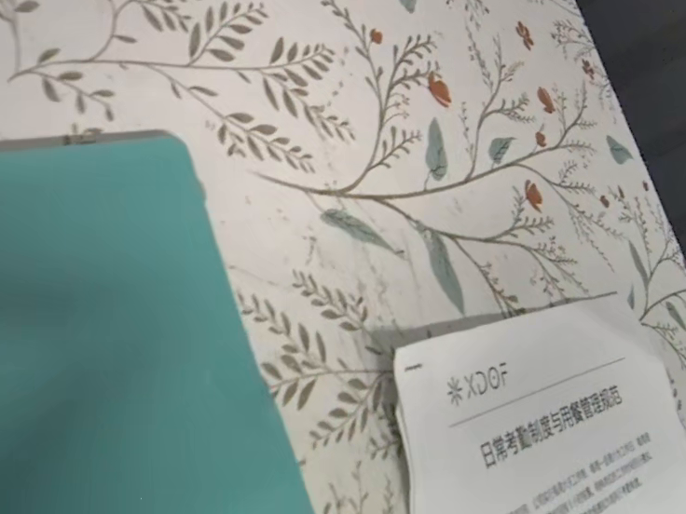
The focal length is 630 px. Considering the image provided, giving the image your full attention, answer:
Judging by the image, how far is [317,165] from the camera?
0.236 meters

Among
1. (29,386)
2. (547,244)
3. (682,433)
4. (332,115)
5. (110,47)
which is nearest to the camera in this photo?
(29,386)

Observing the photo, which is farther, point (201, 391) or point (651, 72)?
point (651, 72)

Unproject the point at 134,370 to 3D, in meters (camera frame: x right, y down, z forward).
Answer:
(-0.054, 0.027, 0.154)

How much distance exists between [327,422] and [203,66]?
4.61 inches

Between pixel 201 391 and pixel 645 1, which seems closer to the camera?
pixel 201 391

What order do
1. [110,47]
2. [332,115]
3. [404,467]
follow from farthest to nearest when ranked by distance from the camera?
[332,115] → [404,467] → [110,47]

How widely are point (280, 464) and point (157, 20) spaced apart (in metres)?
0.137

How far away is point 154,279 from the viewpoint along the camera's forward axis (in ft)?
0.545

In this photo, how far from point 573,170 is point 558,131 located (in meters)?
0.023

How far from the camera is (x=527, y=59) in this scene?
1.313 ft

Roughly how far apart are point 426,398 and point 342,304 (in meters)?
0.044

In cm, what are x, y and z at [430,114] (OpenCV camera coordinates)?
(3.5, -6.0, 30.5)

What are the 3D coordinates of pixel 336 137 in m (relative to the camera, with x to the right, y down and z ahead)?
(-0.005, -0.043, 0.251)

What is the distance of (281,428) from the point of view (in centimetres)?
18.4

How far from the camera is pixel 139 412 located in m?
0.151

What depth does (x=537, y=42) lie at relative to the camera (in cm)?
41.8

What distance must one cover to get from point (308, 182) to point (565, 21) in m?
0.299

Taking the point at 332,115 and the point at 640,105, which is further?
the point at 640,105

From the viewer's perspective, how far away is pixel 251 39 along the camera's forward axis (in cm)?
23.2

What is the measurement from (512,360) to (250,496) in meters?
0.152

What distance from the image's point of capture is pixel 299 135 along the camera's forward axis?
0.235 metres

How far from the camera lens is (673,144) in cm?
54.3
